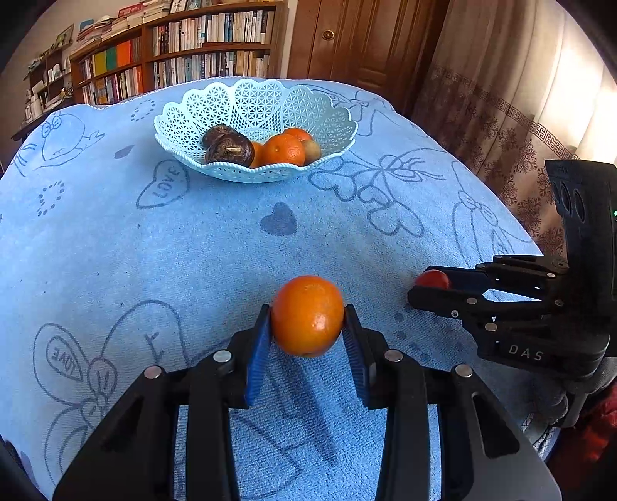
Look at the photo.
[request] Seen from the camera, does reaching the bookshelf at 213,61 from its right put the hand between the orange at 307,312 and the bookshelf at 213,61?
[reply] yes
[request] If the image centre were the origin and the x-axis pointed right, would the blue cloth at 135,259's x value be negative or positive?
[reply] negative
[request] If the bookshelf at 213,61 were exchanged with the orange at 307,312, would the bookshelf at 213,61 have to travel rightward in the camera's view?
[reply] yes
